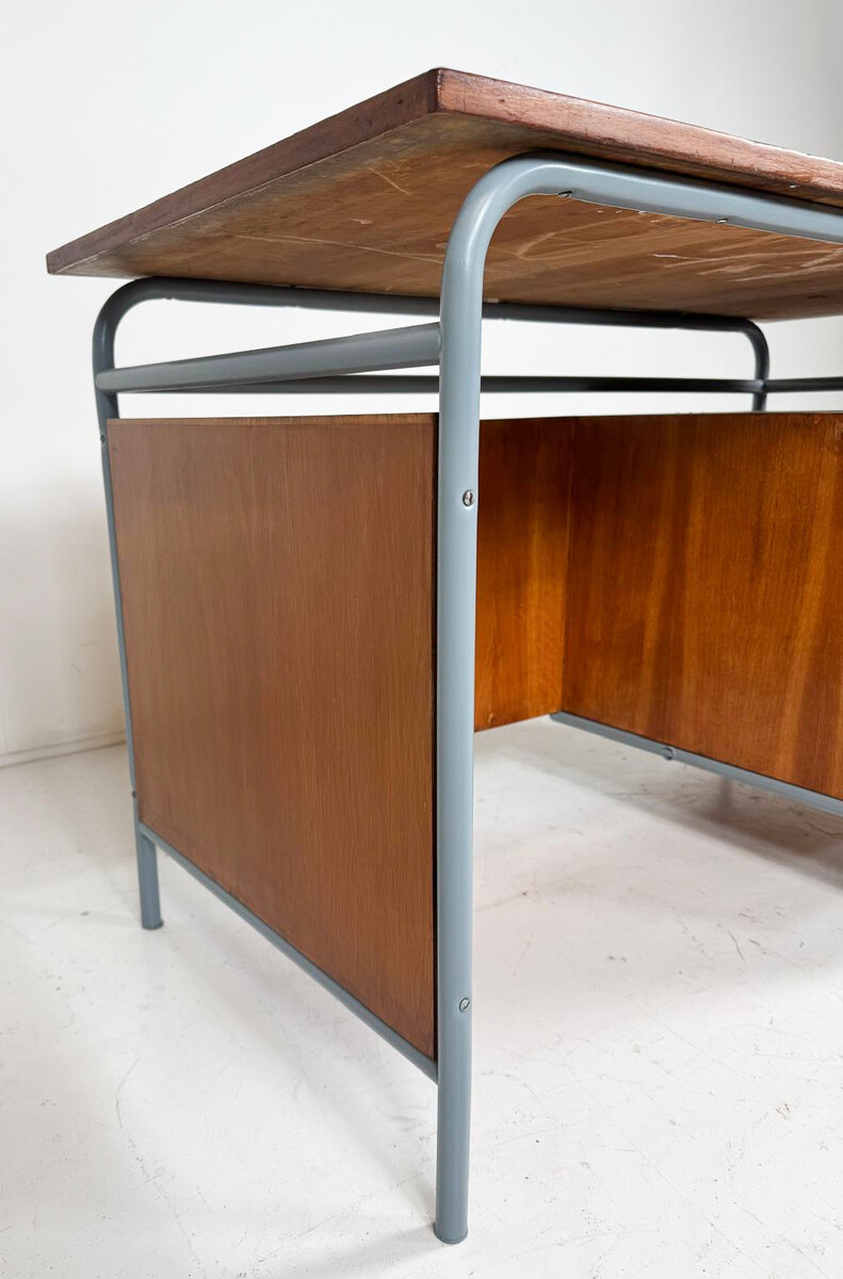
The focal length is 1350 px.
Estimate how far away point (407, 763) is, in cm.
93.7
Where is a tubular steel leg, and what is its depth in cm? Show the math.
Location: (466, 562)
Edges: (435, 1229), (566, 162)
Size in the image = √((566 - 435)² + (1229 - 162)²) = 1075 px
Real size ≈ 69.2 cm
Depth = focal length × real size / size in the image = 1350 × 69.2 / 1075 = 86.9 cm
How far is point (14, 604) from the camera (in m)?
1.900
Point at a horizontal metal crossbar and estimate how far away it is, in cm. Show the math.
Location: (496, 384)
Edges: (178, 389), (838, 378)
Size in the image = √((838 - 178)² + (389 - 378)²) = 660 px
Real size ≈ 81.8 cm
Depth = focal length × real size / size in the image = 1350 × 81.8 / 660 = 167.3 cm
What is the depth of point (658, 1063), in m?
1.125
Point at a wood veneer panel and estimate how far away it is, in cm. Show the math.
Location: (293, 677)
Edges: (237, 421), (421, 1050)
Size in the image = √((421 - 237)² + (1050 - 421)²) = 655 px
Real size ≈ 50.9 cm
Depth = focal length × real size / size in the image = 1350 × 50.9 / 655 = 104.9 cm
